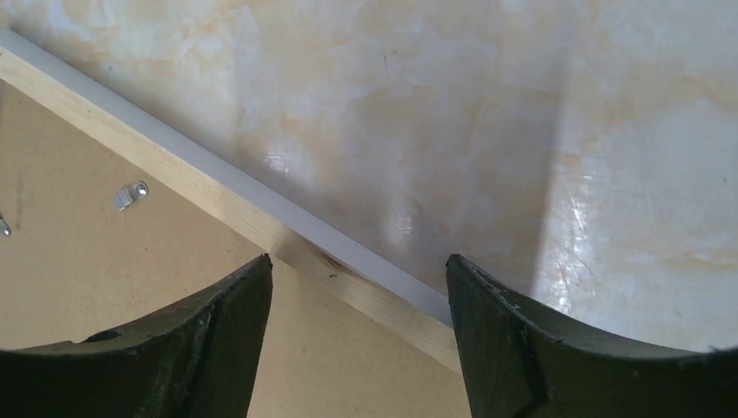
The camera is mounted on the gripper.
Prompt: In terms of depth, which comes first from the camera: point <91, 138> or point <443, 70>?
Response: point <443, 70>

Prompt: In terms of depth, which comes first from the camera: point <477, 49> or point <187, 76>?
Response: point <477, 49>

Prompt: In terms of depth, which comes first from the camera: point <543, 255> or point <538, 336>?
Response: point <538, 336>

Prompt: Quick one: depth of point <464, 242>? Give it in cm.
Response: 14.6

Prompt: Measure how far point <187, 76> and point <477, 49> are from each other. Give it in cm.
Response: 12.3

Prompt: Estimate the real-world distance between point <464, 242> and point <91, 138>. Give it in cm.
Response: 19.1

